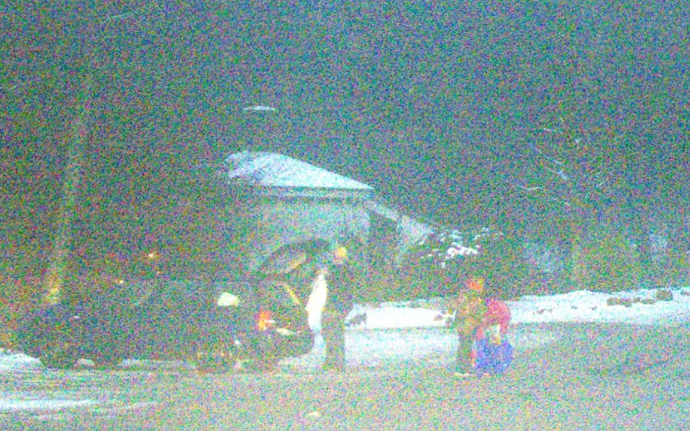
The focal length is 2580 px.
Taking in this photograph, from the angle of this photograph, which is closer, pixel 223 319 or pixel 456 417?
pixel 456 417

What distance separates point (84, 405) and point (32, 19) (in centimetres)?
928

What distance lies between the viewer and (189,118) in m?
47.2

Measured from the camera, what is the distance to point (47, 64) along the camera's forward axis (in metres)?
37.3

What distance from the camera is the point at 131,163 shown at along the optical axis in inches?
1692

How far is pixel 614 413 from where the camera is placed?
92.0 feet

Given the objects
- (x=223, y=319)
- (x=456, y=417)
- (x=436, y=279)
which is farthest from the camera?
(x=436, y=279)

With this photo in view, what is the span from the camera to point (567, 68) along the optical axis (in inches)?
2631

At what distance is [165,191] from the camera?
42727 mm

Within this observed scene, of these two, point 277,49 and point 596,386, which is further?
point 277,49

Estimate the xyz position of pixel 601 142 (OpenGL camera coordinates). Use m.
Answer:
(6.86, 1.96, -68.98)

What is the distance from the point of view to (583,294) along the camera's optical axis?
67.4 m

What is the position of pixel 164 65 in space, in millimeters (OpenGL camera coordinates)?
(-2914, 2415, -41877)

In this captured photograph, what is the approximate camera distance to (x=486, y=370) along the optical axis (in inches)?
1401

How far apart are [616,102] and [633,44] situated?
11.4ft

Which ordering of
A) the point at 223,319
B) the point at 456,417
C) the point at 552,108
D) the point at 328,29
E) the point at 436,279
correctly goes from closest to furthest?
the point at 456,417 < the point at 223,319 < the point at 328,29 < the point at 436,279 < the point at 552,108

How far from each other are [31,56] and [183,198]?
360cm

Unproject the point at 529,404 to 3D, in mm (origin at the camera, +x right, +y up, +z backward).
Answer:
(2092, -2124, -29141)

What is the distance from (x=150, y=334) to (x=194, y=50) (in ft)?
33.7

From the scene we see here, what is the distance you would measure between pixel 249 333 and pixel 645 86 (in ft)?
112

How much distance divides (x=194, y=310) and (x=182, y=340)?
56 cm

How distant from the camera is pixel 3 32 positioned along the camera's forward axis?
4314cm
